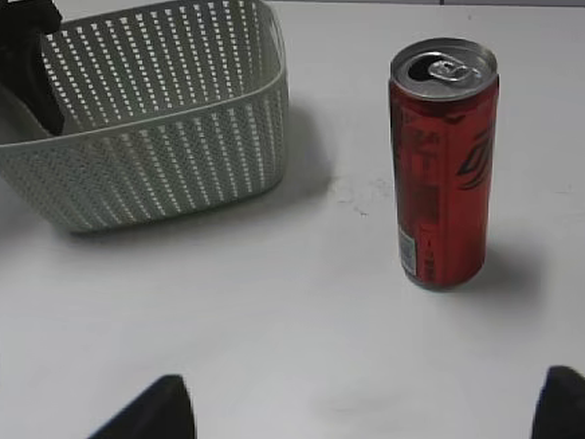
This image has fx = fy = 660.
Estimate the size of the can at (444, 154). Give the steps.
Real span ≈ 14.1 cm
Endpoints: (444, 38), (444, 286)
Span in pixels = 286 − 38 = 248 px
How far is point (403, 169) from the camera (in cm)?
33.9
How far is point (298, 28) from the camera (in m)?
0.633
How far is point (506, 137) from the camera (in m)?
0.495
